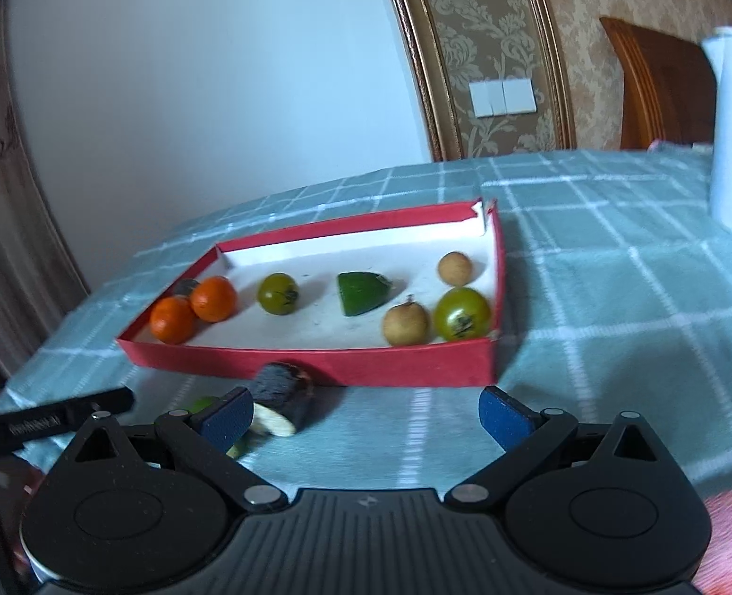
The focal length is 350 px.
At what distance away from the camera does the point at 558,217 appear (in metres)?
0.317

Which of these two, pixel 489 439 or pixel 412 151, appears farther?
pixel 412 151

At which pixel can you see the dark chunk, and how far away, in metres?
(284, 388), 0.171 metres

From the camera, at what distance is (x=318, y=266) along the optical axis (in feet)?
1.112

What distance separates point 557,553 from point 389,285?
225mm

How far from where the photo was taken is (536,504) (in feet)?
0.160

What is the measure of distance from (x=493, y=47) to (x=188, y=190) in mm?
891

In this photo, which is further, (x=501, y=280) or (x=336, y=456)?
(x=501, y=280)

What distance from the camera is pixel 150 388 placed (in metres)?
0.245

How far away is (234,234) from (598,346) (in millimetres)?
512

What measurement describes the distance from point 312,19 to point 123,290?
759 mm

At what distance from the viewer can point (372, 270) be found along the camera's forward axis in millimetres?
307

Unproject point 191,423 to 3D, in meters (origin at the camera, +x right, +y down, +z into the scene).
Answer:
(-0.048, 0.034, 0.083)

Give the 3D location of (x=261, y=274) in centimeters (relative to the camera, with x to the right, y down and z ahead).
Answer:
(-11.1, -2.5, 36.5)

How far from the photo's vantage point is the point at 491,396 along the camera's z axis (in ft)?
0.379

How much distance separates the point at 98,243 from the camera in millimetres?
929

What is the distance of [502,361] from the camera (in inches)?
7.29

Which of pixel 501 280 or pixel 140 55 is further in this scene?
pixel 140 55
